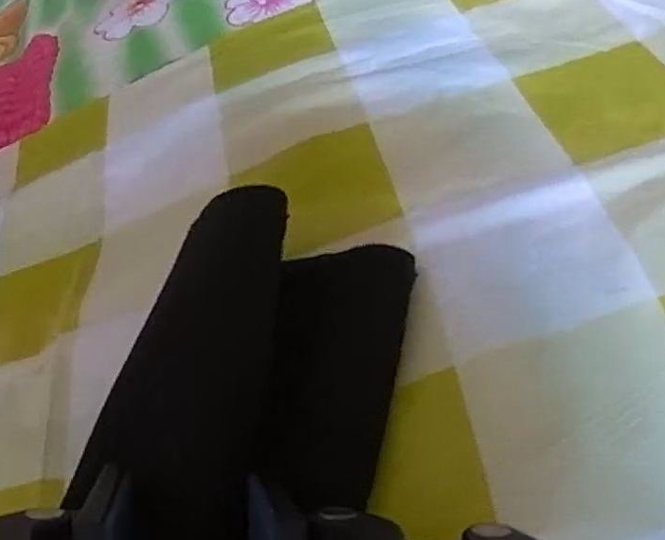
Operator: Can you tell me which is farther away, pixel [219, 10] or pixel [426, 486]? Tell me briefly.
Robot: Pixel [219, 10] is deeper.
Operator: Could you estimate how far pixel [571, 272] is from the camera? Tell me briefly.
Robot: That's 7.1 in.
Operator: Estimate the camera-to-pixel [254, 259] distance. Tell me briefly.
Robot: Somewhere near 6.9 in.
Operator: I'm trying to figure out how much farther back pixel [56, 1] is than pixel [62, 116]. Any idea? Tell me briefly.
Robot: Estimated 6.1 in.
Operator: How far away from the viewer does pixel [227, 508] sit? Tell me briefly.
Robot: About 5.1 in from the camera.
